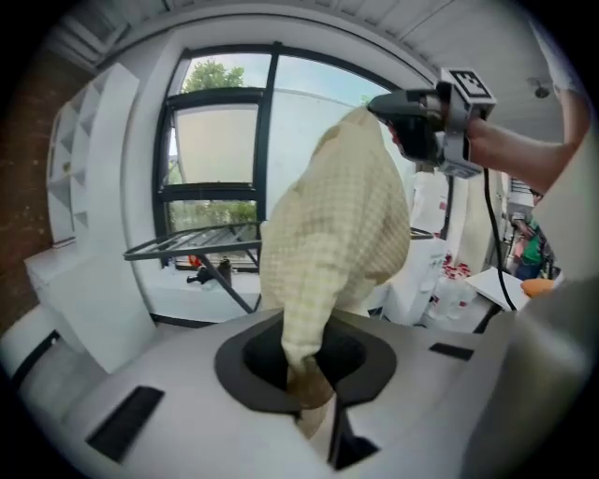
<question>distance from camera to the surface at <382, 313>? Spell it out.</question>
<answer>One hundred twenty-one centimetres.</answer>
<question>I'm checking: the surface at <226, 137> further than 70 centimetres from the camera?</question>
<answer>Yes.</answer>
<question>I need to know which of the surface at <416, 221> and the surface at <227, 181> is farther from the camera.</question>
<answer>The surface at <227, 181>.</answer>
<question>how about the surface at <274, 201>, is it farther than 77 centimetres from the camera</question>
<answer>Yes.</answer>
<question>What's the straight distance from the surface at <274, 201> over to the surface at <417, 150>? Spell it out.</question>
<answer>One hundred six centimetres.</answer>
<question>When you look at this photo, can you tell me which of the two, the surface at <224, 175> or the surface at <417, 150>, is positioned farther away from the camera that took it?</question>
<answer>The surface at <224, 175>.</answer>
